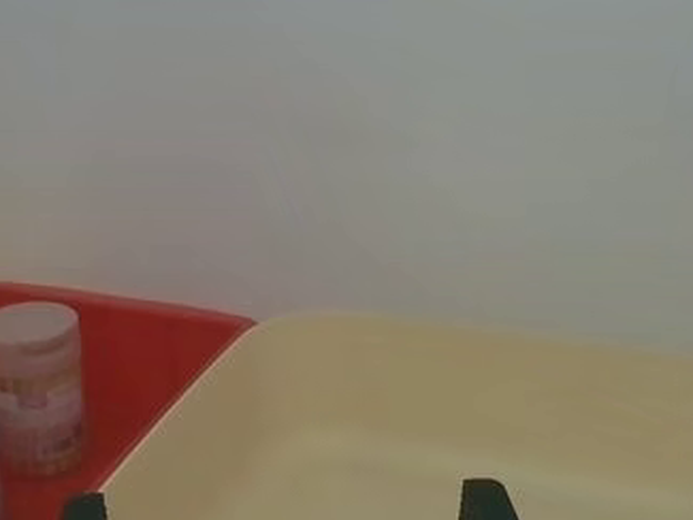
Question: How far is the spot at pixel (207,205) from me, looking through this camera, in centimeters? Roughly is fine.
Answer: 51 centimeters

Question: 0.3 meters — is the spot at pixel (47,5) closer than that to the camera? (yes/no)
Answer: no

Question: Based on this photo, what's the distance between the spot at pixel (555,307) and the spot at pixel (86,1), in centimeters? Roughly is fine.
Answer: 32 centimeters

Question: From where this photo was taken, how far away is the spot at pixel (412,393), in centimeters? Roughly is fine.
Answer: 44 centimeters

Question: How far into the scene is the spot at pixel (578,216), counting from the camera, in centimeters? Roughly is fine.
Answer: 46 centimeters

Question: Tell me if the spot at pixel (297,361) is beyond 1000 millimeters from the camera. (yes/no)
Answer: no

